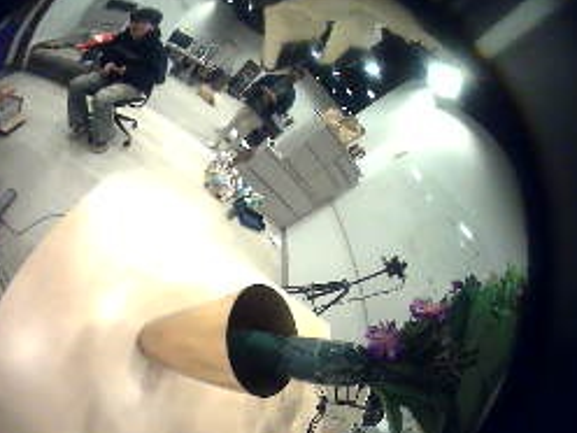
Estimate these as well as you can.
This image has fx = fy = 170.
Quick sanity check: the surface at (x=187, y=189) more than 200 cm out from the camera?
no
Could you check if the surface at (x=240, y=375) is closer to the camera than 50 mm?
no
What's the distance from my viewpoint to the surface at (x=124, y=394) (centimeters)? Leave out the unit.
8.7
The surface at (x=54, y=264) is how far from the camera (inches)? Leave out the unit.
3.7
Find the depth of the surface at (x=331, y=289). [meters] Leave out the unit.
1.030
